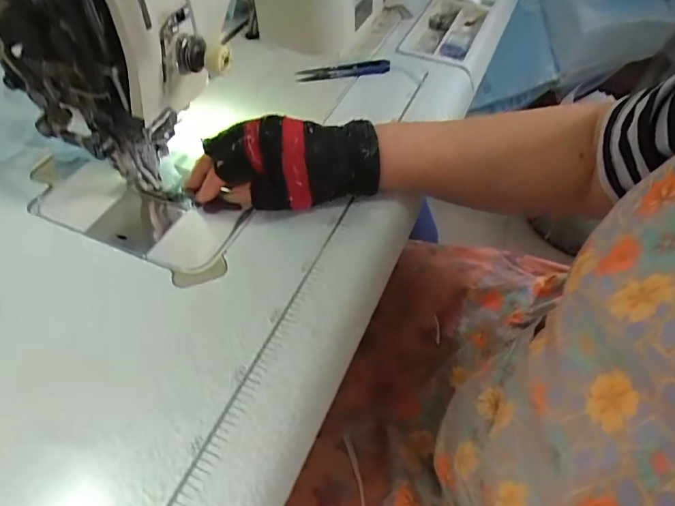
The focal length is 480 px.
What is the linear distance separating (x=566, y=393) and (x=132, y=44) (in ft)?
1.051

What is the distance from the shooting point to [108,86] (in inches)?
13.05

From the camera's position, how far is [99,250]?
1.256 feet

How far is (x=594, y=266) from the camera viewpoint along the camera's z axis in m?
0.270

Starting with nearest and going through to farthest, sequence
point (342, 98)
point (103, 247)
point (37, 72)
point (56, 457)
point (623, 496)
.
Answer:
point (623, 496)
point (56, 457)
point (37, 72)
point (103, 247)
point (342, 98)

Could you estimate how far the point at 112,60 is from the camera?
312 millimetres

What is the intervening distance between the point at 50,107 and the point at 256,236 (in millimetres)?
177

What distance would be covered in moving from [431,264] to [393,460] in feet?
0.738

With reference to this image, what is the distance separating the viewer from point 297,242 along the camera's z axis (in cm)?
39.0

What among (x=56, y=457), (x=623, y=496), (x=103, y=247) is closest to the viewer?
(x=623, y=496)

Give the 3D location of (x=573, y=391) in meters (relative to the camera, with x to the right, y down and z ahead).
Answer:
(0.122, 0.072, 0.250)

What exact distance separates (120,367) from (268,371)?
0.101m

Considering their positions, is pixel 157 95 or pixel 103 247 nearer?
pixel 157 95

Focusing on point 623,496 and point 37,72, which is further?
point 37,72

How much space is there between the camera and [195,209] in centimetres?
40.8

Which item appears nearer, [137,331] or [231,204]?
[137,331]

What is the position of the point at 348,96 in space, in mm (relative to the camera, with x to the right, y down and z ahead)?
(12, -168, 517)

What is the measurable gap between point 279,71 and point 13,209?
28.5 centimetres

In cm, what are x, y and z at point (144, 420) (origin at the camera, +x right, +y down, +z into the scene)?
(-12.1, 10.4, 30.0)

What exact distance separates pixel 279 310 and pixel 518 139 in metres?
0.241

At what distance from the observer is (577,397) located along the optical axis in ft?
0.802

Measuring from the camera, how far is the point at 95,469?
28.2 centimetres

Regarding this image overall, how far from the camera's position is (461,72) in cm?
54.7
